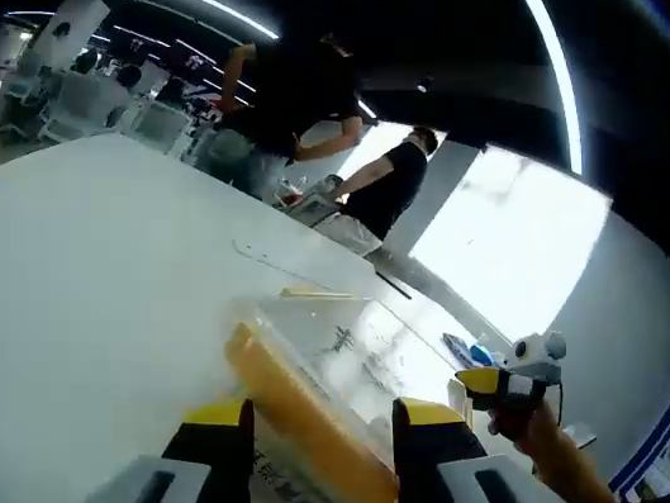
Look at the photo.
the depth at point (450, 140)? 371 cm
Range to point (218, 369)? 19 cm
Quick one: point (222, 237) nearer the lens than point (174, 374)? Return a boolean. False
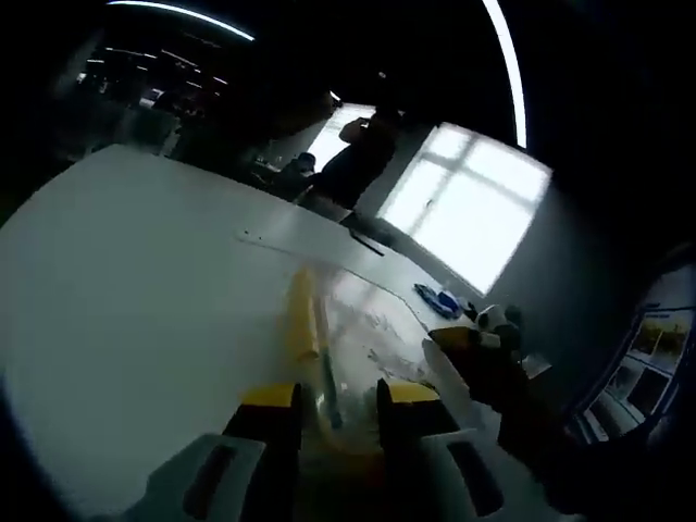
the depth at point (538, 318)? 169 cm
Range to point (491, 303)? 210 cm
Quick one: point (186, 251) nearer the lens than point (360, 225)? Return a boolean. True
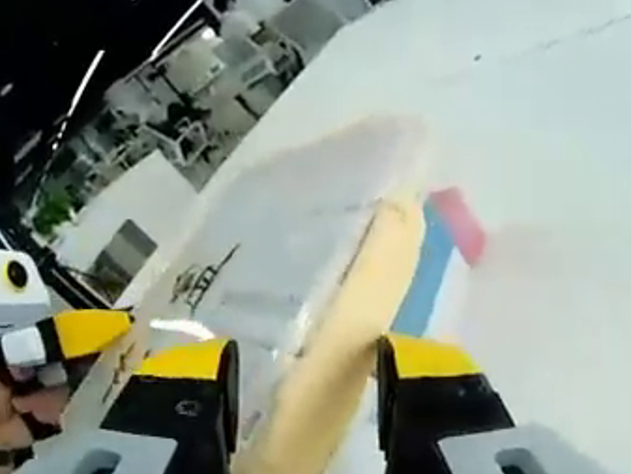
the depth at point (205, 428)? 7 cm
Range to point (480, 109)? 32 cm
Quick one: point (394, 14) nearer the lens than point (352, 70)? Return a boolean. False
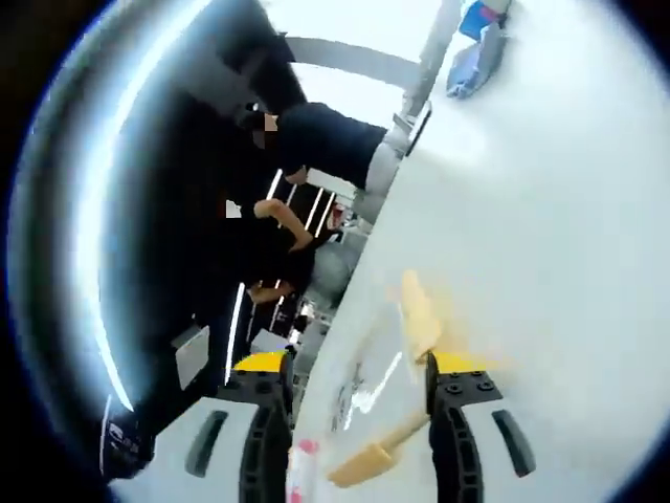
the depth at point (475, 112)? 24 cm
Range to point (446, 285)? 19 cm
Quick one: point (402, 384) nearer the lens than point (527, 213)? Return a boolean. False
